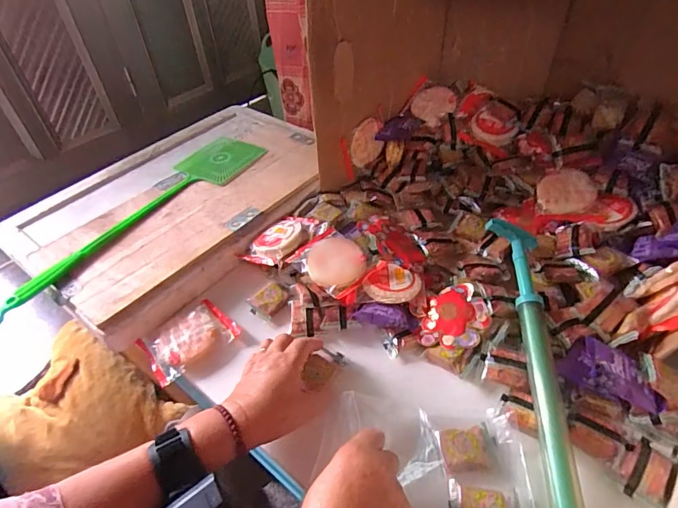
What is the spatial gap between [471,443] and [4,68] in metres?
1.92

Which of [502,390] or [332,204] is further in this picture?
[332,204]

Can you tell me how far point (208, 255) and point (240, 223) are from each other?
79mm

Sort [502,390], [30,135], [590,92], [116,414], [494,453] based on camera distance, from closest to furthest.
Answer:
1. [494,453]
2. [502,390]
3. [116,414]
4. [590,92]
5. [30,135]

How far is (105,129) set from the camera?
1743 mm

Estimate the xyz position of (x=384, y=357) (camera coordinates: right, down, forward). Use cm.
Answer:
(5.6, 12.9, 53.4)

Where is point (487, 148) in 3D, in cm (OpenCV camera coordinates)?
(24.1, -17.1, 71.0)

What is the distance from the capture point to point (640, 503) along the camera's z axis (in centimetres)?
39.5

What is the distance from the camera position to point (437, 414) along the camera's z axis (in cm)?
48.0

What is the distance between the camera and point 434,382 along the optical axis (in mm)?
506

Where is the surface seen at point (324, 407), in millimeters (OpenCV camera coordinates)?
(-15, 158, 442)

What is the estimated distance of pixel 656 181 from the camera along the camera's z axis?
59.1cm

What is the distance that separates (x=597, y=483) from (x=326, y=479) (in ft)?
0.91

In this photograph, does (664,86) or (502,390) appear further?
(664,86)

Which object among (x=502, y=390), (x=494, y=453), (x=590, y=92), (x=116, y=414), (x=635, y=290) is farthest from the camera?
(x=590, y=92)

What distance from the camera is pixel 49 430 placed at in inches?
22.72

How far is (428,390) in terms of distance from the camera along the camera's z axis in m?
0.50

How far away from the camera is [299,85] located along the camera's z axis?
1163 mm

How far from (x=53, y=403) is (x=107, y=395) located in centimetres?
7.9

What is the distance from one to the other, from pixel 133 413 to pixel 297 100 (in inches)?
34.24

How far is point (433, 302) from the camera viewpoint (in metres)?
0.55

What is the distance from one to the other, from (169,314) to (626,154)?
2.169ft

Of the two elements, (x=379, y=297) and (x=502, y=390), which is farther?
(x=379, y=297)
